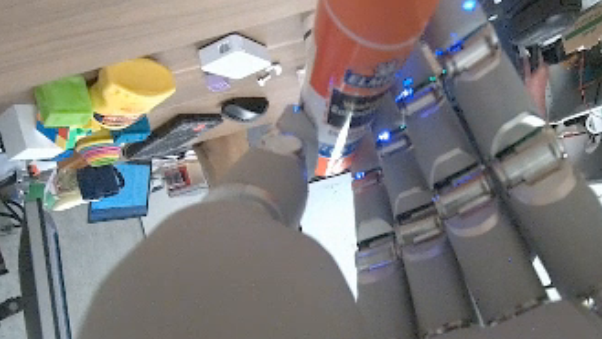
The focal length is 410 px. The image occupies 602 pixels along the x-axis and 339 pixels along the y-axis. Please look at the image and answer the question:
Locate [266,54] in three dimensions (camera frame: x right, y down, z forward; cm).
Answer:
(-5.0, -16.5, 69.2)

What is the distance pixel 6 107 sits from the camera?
70.5 cm

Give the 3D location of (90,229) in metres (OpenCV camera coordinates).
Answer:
(-0.895, 0.255, 1.887)

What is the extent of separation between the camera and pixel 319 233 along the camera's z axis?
194.0 centimetres

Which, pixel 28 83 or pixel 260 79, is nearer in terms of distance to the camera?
pixel 28 83

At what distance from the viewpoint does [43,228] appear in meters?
0.813

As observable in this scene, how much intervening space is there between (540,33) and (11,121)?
76.1cm

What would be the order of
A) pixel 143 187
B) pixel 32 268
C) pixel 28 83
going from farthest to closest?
pixel 143 187
pixel 32 268
pixel 28 83

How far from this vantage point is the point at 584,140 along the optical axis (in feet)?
6.056

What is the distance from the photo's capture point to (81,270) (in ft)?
5.752

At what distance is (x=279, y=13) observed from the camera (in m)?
0.485

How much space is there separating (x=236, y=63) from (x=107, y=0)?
283 mm

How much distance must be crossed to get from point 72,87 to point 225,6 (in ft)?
1.003

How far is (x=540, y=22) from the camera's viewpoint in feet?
1.355

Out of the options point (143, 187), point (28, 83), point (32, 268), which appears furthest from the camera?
point (143, 187)

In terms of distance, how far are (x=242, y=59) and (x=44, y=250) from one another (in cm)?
49.9

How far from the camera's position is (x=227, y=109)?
0.947m

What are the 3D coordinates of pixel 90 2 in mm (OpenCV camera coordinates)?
(-174, -126, 393)

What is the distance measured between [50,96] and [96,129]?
99 millimetres

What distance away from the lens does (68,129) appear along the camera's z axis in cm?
68.4

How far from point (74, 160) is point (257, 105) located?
40.7cm

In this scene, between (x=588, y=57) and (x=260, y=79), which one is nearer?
(x=260, y=79)
